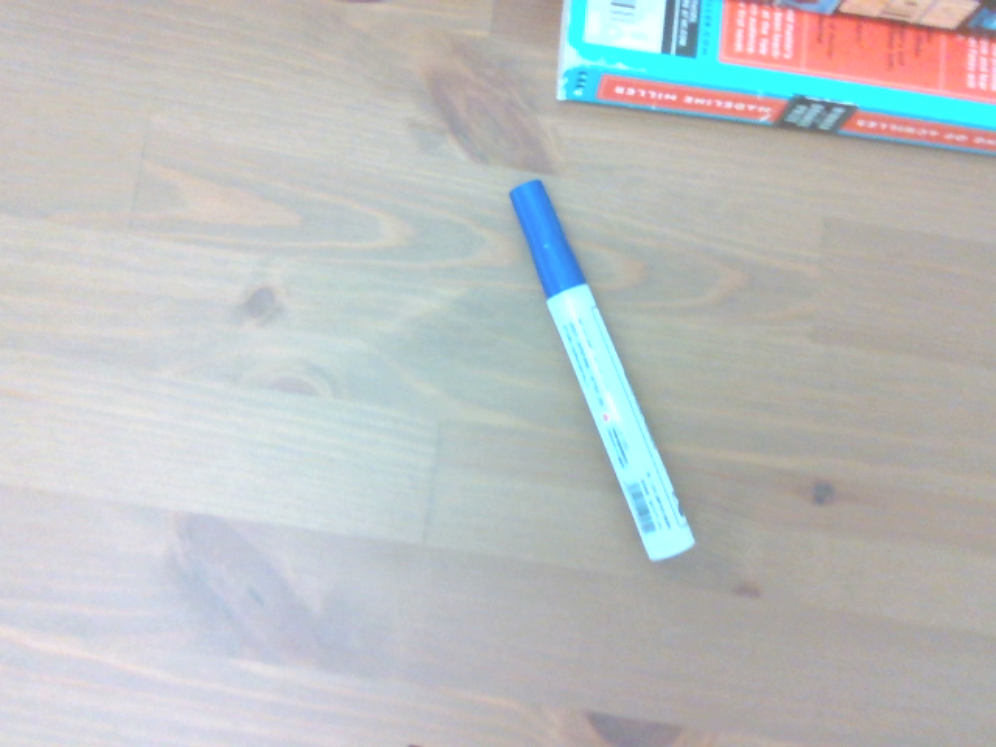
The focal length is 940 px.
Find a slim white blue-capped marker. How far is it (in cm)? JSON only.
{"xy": [603, 369], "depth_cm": 31.8}
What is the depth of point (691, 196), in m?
0.34
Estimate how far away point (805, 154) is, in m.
0.34
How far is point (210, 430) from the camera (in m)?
0.33
